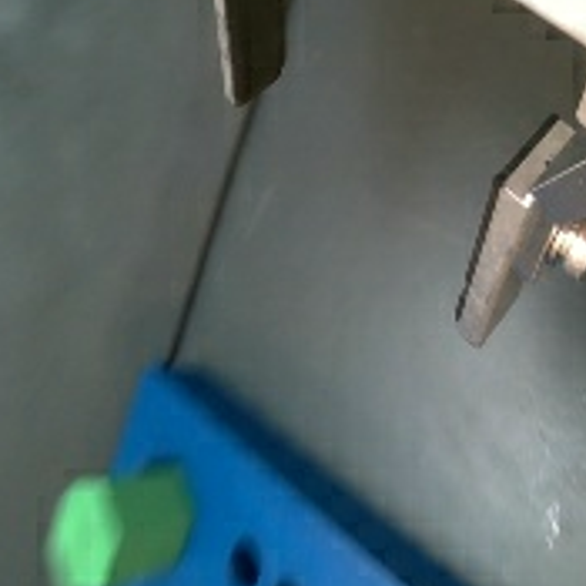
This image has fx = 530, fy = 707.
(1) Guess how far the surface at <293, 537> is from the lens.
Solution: It's roughly 245mm from the lens.
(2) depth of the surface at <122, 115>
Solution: About 313mm from the camera.
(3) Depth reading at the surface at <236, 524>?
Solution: 261mm.
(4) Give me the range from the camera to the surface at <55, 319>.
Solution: The depth is 323mm.
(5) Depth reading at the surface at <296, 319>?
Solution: 311mm, roughly.
